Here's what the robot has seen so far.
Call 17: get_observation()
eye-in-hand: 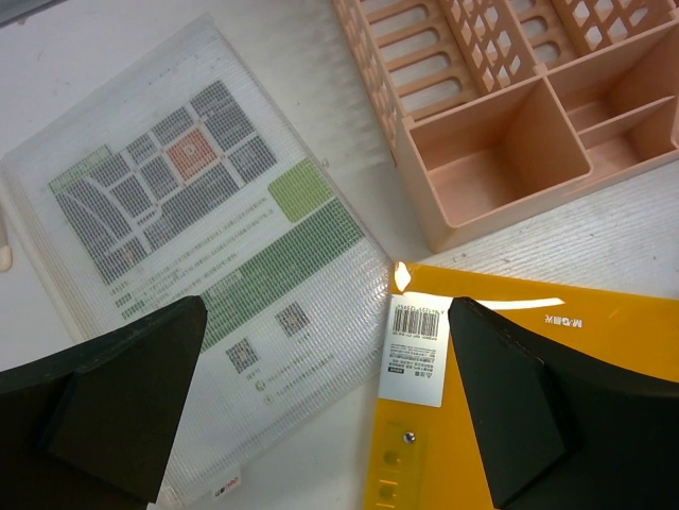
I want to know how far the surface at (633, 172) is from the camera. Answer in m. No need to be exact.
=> 0.28
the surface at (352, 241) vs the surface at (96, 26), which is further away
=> surface at (96, 26)
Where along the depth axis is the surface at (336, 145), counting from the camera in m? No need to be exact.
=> 0.32
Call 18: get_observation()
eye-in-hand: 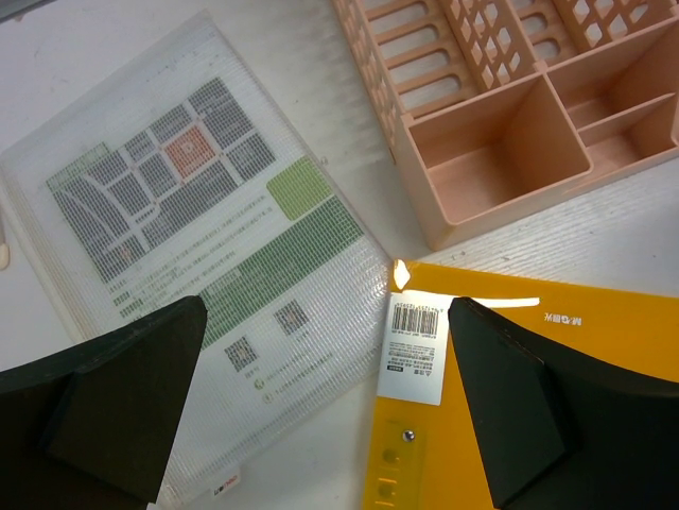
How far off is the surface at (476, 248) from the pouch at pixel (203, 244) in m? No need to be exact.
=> 0.20
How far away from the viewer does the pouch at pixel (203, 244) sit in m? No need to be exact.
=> 0.32
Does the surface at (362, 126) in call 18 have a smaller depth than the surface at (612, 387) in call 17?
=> nope
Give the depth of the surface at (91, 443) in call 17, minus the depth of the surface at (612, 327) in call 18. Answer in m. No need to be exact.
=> -0.19
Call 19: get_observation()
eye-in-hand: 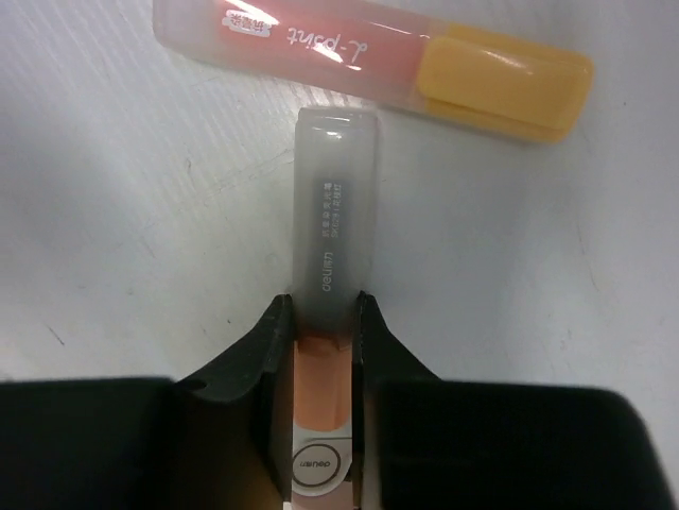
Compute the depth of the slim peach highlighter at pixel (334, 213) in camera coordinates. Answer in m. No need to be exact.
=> 0.13
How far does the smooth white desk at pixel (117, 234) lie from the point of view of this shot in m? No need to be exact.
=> 0.15
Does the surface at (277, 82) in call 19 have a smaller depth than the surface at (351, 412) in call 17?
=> yep
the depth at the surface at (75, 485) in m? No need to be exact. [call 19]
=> 0.03
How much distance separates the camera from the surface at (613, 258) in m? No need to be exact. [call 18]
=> 0.29
